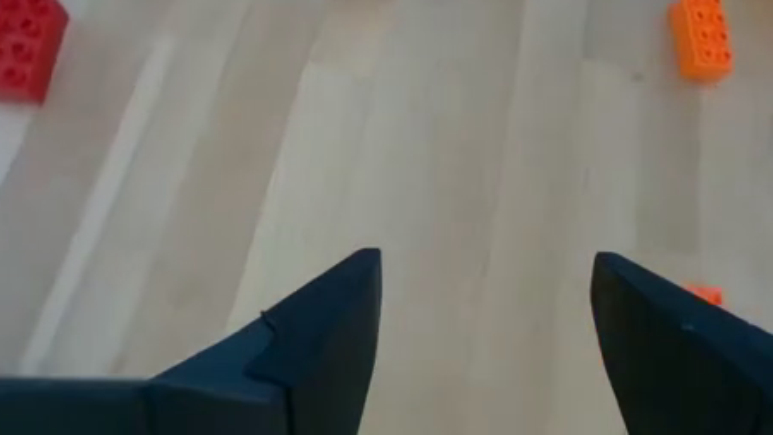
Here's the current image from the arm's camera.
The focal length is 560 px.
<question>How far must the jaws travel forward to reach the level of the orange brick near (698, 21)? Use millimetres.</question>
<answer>331 mm along the approach axis.</answer>
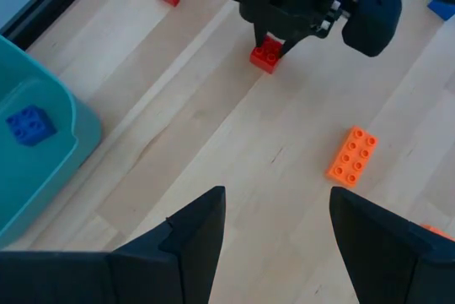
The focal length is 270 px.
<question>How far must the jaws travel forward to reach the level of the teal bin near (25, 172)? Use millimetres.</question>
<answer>181 mm along the approach axis.</answer>
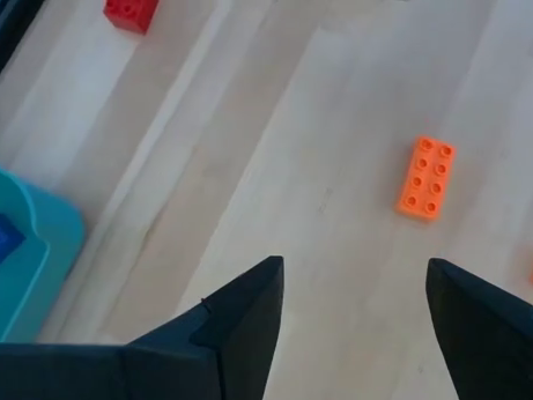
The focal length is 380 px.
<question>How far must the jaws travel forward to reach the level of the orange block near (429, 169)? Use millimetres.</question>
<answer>203 mm along the approach axis.</answer>
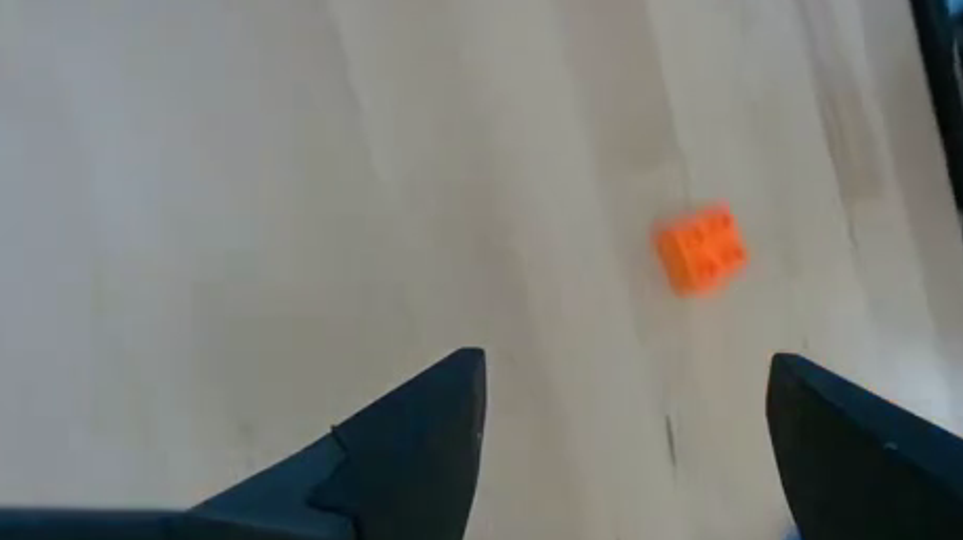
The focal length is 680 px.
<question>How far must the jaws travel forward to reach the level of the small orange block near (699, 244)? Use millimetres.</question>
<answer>189 mm along the approach axis.</answer>
